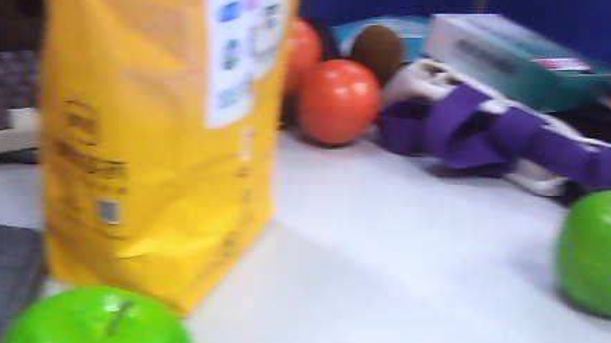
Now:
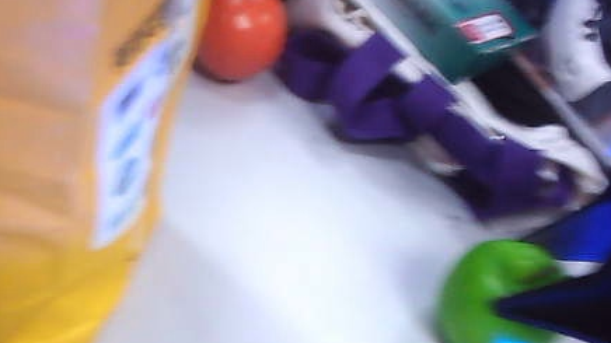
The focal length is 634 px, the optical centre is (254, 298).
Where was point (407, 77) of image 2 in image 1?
[494, 110]
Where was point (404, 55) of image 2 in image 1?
[489, 97]
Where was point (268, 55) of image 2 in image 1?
[366, 119]
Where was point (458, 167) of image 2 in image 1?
[560, 179]
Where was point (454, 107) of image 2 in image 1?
[545, 126]
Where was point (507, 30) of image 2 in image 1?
[586, 67]
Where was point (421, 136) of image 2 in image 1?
[517, 161]
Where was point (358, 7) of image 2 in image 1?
[441, 71]
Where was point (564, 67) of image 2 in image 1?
out of view
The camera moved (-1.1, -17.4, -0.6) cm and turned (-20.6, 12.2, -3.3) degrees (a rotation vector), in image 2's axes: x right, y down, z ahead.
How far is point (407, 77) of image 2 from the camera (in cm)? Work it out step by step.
Match in image 1: (494, 110)
Lens distortion: small
Without the rotation = (494, 110) rotated by (20.6, -12.2, 3.3) degrees = (396, -145)
Disparity in y = -145 - 77 = -222 px
Pixels from centre = -145 - 298 = -443 px
Depth = (focal length × move down - pixels from centre × move ahead) / disparity = (634 × (-17.4) - (-443) × (-0.6)) / (-222) = (-11031.6 - 265.8) / (-222) = -11297.4 / (-222) = 50.9 cm
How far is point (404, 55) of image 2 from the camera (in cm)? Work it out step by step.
Match in image 1: (489, 97)
Lens distortion: small
Without the rotation = (489, 97) rotated by (20.6, -12.2, 3.3) degrees = (394, -163)
Disparity in y = -163 - 55 = -218 px
Pixels from centre = -163 - 298 = -461 px
Depth = (focal length × move down - pixels from centre × move ahead) / disparity = (634 × (-17.4) - (-461) × (-0.6)) / (-218) = (-11031.6 - 276.6) / (-218) = -11308.2 / (-218) = 51.9 cm
